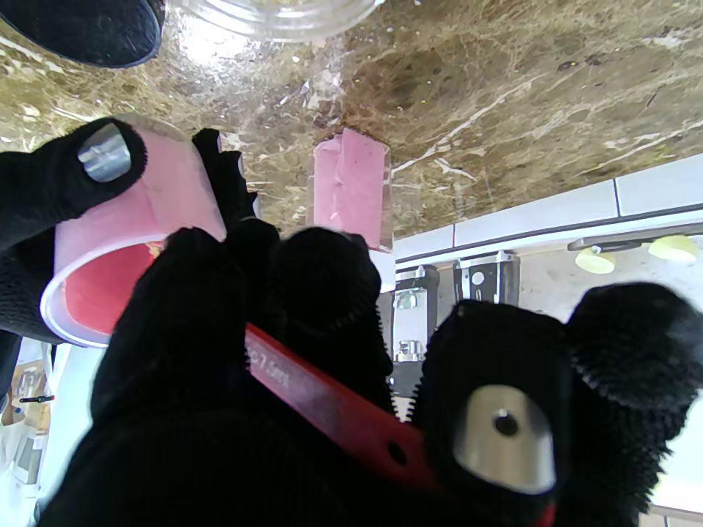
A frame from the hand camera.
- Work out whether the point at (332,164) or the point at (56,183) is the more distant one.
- The point at (332,164)
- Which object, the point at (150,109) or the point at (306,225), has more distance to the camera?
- The point at (306,225)
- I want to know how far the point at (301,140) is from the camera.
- Around 36.1cm
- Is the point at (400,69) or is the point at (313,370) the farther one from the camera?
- The point at (400,69)
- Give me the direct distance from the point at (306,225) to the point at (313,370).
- Around 49.3cm
